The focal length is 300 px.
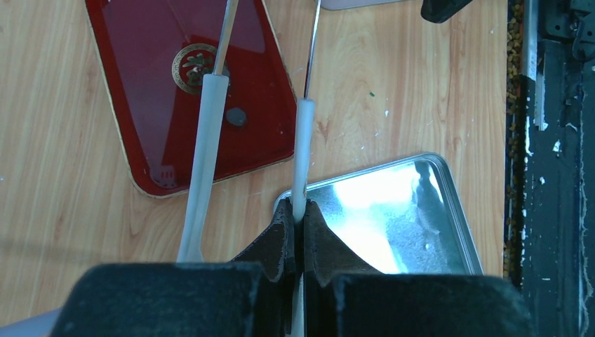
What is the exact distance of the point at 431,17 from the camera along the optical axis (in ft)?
0.376

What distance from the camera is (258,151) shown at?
30.3 centimetres

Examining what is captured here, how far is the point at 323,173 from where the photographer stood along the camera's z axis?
1.016ft

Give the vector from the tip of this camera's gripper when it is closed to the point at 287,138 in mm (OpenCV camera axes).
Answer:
(-14, -50, 157)

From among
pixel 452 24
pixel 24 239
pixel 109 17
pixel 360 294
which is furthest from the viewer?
pixel 452 24

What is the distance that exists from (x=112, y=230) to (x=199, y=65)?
182 millimetres

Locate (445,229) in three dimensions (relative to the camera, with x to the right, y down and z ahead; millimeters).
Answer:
(148, 60, 313)

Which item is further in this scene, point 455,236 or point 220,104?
point 455,236

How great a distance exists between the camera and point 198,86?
12.04 inches

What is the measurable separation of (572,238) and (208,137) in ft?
1.310

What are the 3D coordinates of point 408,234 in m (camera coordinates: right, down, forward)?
(0.107, 0.065, 0.308)

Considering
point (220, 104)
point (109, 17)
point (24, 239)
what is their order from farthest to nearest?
point (109, 17), point (24, 239), point (220, 104)

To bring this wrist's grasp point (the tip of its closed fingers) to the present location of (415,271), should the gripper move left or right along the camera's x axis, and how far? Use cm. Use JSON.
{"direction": "right", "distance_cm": 11.5}

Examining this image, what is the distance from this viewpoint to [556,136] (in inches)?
13.34

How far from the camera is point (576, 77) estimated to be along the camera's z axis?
34.8cm

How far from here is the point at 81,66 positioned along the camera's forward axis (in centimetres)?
30.0

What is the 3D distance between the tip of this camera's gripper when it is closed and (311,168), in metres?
0.162

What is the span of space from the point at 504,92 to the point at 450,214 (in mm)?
155

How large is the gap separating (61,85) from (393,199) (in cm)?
35.1

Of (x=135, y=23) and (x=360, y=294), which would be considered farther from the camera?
(x=135, y=23)

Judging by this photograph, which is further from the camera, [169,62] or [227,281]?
[169,62]

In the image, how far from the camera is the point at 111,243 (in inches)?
11.13

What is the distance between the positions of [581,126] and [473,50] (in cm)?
14.9

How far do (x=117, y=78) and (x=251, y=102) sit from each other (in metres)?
0.134

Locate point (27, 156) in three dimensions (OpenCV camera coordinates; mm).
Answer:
(-262, -14, 285)

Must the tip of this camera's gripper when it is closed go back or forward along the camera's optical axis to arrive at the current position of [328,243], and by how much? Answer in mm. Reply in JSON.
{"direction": "back", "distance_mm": 57}

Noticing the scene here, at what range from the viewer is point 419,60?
33.5 centimetres
